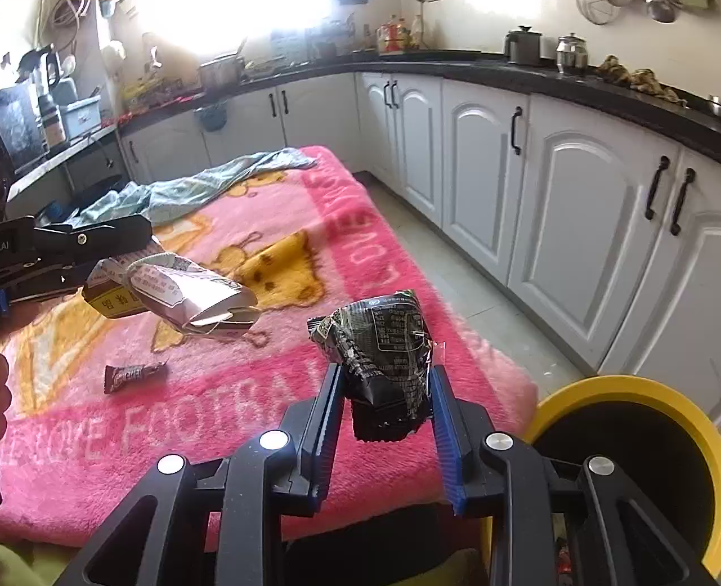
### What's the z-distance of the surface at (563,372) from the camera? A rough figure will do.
Approximately 85 centimetres

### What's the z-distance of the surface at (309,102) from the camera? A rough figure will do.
Approximately 159 centimetres

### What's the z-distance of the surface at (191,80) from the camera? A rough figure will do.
Approximately 164 centimetres

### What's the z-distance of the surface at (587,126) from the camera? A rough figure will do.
Approximately 52 centimetres

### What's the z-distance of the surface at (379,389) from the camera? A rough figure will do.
Approximately 12 centimetres

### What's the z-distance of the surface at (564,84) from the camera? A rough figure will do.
Approximately 52 centimetres

